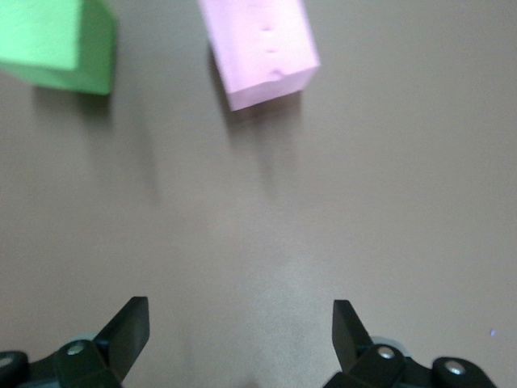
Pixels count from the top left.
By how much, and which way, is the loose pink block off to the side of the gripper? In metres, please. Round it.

0.01 metres right

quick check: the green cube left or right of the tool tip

left

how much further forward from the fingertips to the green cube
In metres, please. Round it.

roughly 0.03 metres

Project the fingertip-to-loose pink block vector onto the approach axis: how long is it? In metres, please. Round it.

roughly 0.04 metres

